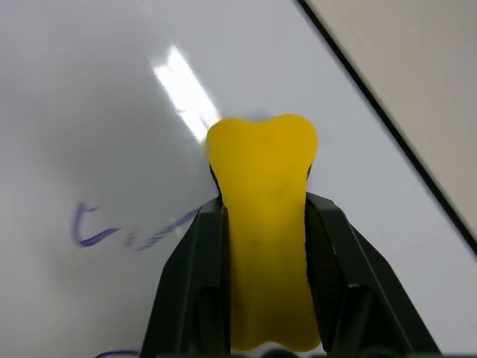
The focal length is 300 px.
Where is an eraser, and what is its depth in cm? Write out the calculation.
Position in the image: (261, 224)
Opposite edges: (261, 122), (264, 342)
Span in pixels = √((264 - 261)² + (342 - 122)²) = 220 px
True span ≈ 6.3 cm
Distance = focal length × true span / span in pixels = 300 × 6.3 / 220 = 8.6 cm
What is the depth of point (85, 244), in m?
0.102
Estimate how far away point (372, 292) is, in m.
0.061
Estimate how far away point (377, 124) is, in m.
0.113
